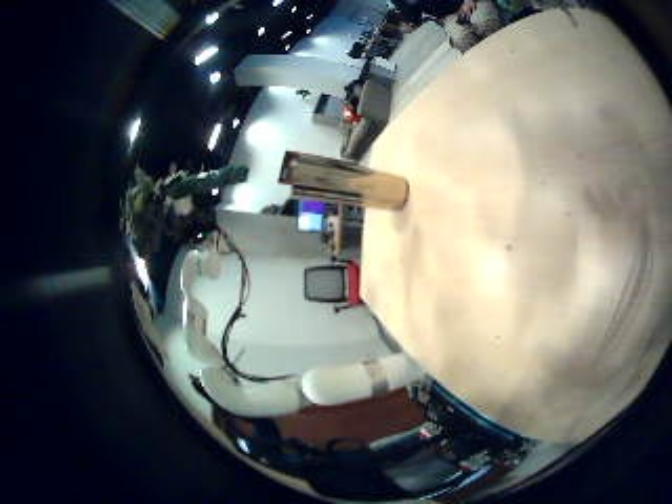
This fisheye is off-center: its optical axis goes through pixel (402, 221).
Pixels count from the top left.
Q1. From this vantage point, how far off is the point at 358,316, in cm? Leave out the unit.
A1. 207.3

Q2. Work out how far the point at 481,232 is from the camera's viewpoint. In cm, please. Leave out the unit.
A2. 22.5

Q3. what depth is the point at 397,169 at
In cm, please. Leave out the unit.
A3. 48.6

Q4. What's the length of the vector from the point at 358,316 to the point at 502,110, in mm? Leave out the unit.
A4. 2597

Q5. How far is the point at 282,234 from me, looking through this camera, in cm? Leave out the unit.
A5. 197.6

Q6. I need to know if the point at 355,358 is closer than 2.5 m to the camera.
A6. yes

